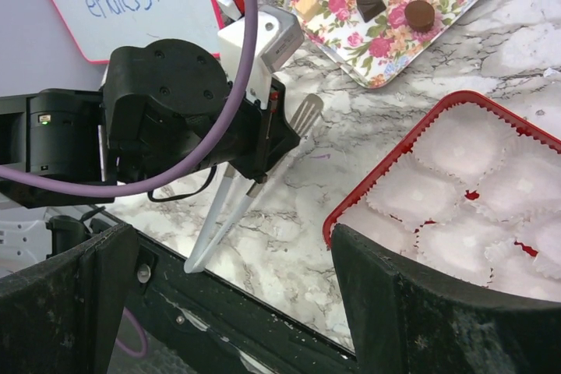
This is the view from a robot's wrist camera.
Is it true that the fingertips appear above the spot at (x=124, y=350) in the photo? yep
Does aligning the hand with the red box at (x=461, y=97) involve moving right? yep
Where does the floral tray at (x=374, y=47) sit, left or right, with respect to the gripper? right
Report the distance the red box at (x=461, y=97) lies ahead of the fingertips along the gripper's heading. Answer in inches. roughly 6.6 in
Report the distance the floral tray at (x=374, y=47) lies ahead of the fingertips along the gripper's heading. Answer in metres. roughly 0.293 m
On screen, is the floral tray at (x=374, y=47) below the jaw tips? nope
